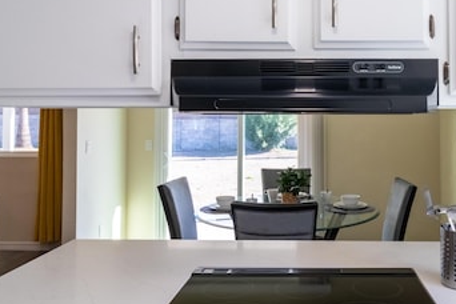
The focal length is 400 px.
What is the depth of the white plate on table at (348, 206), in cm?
282.2
